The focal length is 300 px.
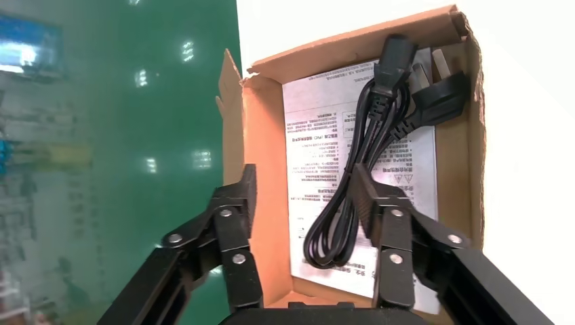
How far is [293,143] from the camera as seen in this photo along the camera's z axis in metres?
0.284

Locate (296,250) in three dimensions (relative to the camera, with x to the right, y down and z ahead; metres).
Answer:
(0.008, 0.082, 0.285)

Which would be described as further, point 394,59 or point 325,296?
point 325,296

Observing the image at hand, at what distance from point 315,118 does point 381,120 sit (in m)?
0.071

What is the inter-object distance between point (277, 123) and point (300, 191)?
6.8cm

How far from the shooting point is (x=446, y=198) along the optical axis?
0.208 metres

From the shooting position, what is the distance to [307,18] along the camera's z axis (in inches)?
11.31

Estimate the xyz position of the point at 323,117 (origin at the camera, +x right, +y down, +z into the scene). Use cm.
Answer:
(3.2, -4.3, 26.2)

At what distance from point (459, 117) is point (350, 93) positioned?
8.4 centimetres

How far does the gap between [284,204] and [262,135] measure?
0.232ft

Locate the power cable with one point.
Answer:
(365, 156)

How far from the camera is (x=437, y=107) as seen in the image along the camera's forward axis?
19.1 cm

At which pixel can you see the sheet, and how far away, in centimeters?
[319,135], 26.6 centimeters

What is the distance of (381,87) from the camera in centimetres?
20.0

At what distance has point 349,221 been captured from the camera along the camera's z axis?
0.235 metres

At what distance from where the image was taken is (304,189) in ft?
0.912

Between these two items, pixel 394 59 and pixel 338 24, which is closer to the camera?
pixel 394 59

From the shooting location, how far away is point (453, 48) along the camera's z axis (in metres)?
0.200
